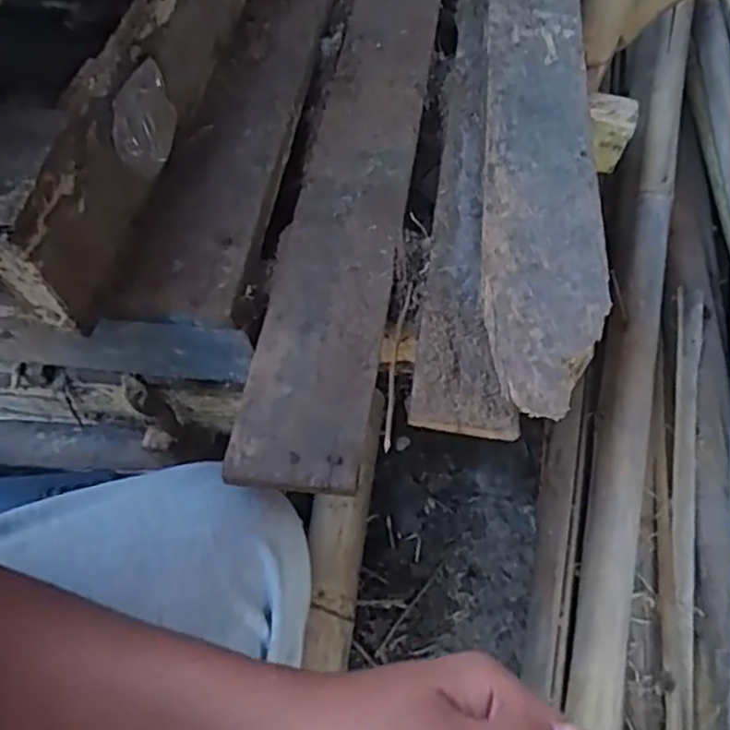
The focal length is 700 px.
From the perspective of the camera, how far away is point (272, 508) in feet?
1.51

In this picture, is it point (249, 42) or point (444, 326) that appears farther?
point (249, 42)

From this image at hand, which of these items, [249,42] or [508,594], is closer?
[249,42]

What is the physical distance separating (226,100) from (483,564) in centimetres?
59.8

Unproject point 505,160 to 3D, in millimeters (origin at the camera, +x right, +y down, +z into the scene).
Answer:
(106, -155, 513)

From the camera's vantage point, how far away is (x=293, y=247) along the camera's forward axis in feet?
1.62

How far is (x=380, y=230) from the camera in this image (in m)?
0.49

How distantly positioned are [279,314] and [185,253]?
0.252 ft

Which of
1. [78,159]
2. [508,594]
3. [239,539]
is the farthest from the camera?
[508,594]

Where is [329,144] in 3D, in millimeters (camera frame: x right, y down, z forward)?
(-28, -172, 536)

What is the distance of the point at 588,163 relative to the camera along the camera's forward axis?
0.52 m

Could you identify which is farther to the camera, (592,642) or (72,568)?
(592,642)

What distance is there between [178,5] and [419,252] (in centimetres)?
24.2

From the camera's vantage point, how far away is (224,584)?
430 millimetres

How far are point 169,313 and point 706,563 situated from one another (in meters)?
0.53

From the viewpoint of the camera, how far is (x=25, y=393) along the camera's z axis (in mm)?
647

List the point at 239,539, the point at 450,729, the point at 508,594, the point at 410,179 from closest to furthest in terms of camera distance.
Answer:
the point at 450,729
the point at 239,539
the point at 410,179
the point at 508,594

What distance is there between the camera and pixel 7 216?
0.35 m

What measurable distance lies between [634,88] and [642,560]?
0.58 meters

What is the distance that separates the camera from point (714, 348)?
2.373 ft

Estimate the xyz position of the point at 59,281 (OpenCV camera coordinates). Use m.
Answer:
(-0.169, -0.048, 0.401)

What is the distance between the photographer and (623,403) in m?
0.62

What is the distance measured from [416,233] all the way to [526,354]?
128 millimetres
